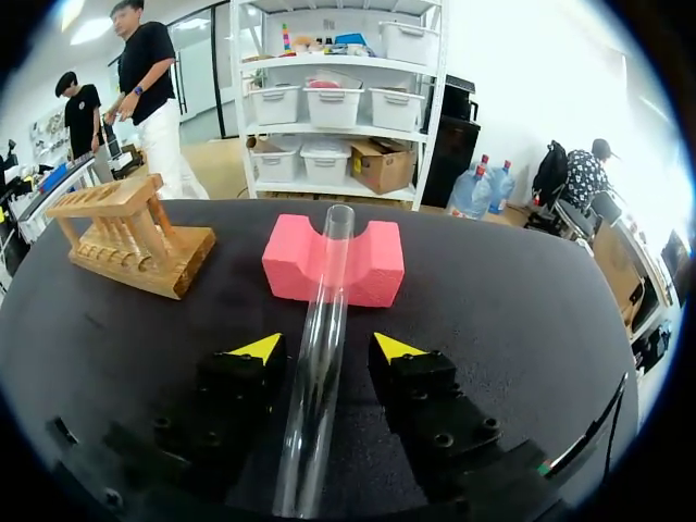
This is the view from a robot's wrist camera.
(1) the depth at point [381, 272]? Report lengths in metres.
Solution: 0.122m
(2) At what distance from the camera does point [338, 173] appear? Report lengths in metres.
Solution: 1.368m
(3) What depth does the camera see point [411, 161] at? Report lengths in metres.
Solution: 1.343m
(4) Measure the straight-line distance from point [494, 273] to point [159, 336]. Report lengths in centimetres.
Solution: 27.1cm
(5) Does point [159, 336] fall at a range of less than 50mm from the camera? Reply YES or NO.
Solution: NO
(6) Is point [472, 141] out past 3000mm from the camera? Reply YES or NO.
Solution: NO
